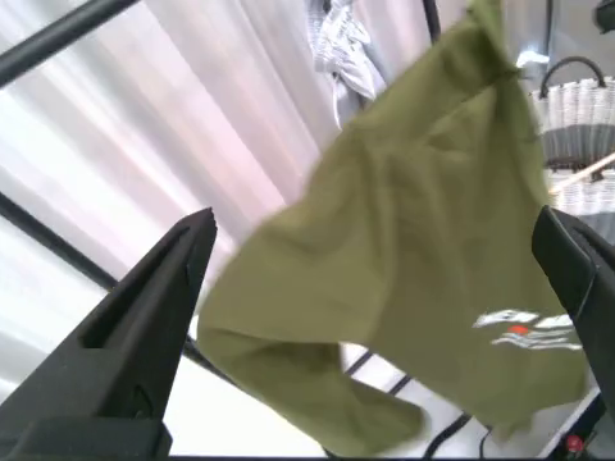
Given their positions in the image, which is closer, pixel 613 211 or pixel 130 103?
pixel 613 211

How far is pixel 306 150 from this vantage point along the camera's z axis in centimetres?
150.3

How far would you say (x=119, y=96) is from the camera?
1.128 metres

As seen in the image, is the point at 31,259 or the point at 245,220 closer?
the point at 31,259

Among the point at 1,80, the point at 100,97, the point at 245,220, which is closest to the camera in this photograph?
the point at 1,80

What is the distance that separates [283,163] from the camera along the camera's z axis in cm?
148.8

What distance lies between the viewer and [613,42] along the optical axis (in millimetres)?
1411

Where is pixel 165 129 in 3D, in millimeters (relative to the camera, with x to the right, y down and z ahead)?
(-402, -288, 1232)

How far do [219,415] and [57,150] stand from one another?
36.19 inches

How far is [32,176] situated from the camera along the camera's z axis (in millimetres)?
1134

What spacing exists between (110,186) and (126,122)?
19.7 centimetres

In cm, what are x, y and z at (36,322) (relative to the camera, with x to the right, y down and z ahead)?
(-82.5, 28.1, 133.7)

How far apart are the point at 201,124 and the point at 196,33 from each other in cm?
25.2

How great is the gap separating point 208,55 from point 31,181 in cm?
56.9

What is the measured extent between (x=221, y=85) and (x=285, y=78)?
211 mm

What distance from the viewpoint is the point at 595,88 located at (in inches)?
38.99

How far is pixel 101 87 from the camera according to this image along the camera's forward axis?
109.9 centimetres

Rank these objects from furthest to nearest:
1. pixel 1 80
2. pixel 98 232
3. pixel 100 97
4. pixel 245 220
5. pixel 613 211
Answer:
pixel 245 220
pixel 98 232
pixel 100 97
pixel 613 211
pixel 1 80

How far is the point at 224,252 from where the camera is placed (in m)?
1.459

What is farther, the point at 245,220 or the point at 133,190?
the point at 245,220

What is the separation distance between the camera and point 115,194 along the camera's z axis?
1.262 m

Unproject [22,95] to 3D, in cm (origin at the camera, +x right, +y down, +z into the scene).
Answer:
(-66.8, -31.9, 103.3)

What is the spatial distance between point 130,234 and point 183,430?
66.0cm
